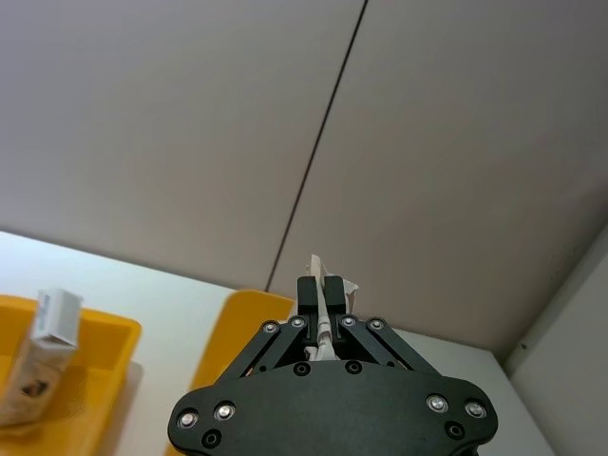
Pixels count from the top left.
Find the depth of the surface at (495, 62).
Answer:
Roughly 43cm from the viewpoint.
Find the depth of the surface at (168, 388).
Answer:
Roughly 41cm from the viewpoint.
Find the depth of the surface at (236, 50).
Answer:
Roughly 43cm from the viewpoint.
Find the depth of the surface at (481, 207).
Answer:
Roughly 53cm from the viewpoint.
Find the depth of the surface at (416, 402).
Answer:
Roughly 11cm from the viewpoint.
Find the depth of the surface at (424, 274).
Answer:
Roughly 60cm from the viewpoint.
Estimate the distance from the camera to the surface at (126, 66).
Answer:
Close to 43cm.
